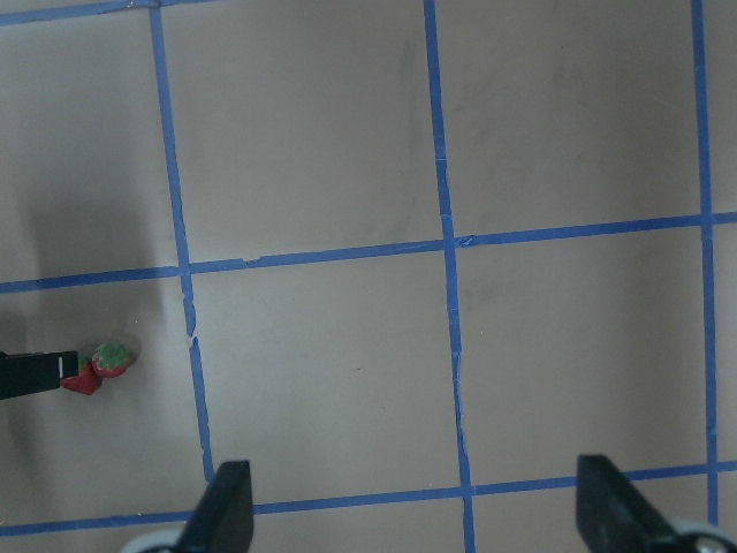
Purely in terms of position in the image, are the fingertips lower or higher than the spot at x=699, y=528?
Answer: In the image, the fingertips appear higher than the spot at x=699, y=528.
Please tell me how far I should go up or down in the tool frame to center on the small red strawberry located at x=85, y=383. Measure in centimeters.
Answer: You'd move 6.9 centimeters down.
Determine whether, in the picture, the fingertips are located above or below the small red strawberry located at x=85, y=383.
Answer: The fingertips appear below the small red strawberry located at x=85, y=383 in the picture.
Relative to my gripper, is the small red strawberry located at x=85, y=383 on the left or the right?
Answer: Going by the photo, left.
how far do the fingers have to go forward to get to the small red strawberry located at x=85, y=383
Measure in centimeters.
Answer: About 31.1 centimeters along the axis.
